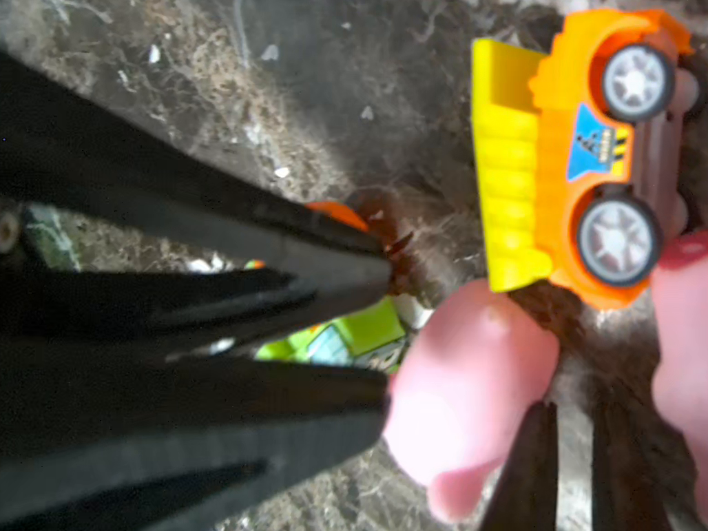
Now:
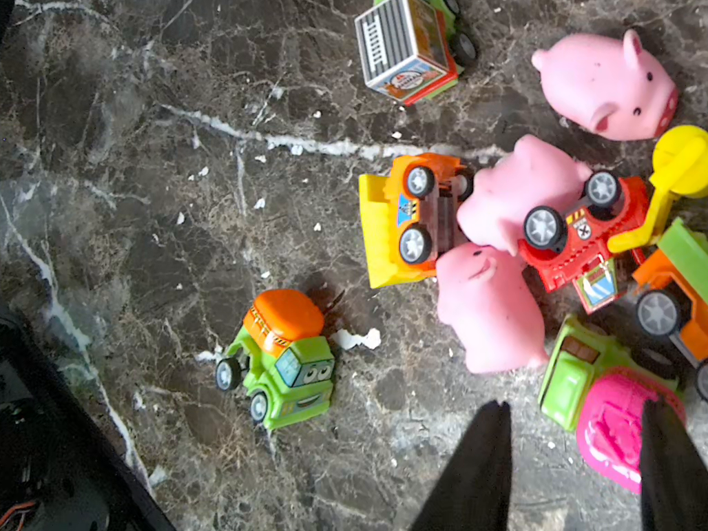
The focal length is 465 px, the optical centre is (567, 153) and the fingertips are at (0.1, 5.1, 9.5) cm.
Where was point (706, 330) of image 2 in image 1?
out of view
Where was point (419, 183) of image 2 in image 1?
[637, 88]
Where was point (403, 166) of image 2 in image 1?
[595, 37]
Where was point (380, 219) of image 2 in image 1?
[516, 148]
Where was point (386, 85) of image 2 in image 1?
out of view
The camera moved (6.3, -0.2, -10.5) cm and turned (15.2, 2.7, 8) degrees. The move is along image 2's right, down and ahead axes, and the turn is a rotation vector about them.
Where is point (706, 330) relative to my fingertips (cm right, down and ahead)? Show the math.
Same point in image 1: out of view, so can't triangulate
Depth ≈ 13.0 cm
Right of the camera ≈ 3.9 cm
Down from the camera ≈ 4.6 cm
From the fingertips = (right, down, depth) - fingertips = (3.9, 4.6, 13.0) - (0.1, 5.1, 9.5) = (3.8, -0.5, 3.5) cm
Would the fingertips close on that exact spot? no
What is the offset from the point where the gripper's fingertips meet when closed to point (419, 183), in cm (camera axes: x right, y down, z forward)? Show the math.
Same point in image 1: (637, 88)
Lens distortion: small
With the camera's turn undone = (637, 88) rotated by (-15.2, -2.7, -8) degrees = (613, 204)
Parallax in x = 613 - 419 = 194 px
Pixels from centre = 613 - 567 = 46 px
Depth = (focal length * move right - pixels from centre * move ahead) / parallax = (465 * 6.3 - 46 * (-10.5)) / 194 = (2929.5 - (-483)) / 194 = 3412.5 / 194 = 17.6 cm
Right of the camera = (x - centre x) * depth / focal length = (419 - 567) * 17.6 / 465 = -5.6 cm
Down from the camera = (y - centre y) * depth / focal length = (183 - 153) * 17.6 / 465 = 1.1 cm
From the fingertips = (right, down, depth) - fingertips = (-5.6, 1.1, 17.6) - (0.1, 5.1, 9.5) = (-5.7, -4.0, 8.1) cm
Would the fingertips close on that exact spot? no
